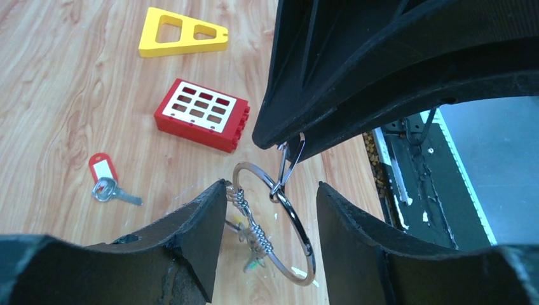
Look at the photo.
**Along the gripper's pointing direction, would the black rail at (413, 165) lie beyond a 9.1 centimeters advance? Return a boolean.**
True

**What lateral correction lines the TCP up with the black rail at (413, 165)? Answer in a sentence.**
The horizontal offset in the image from the tool tip to the black rail at (413, 165) is 0.199 meters to the right.

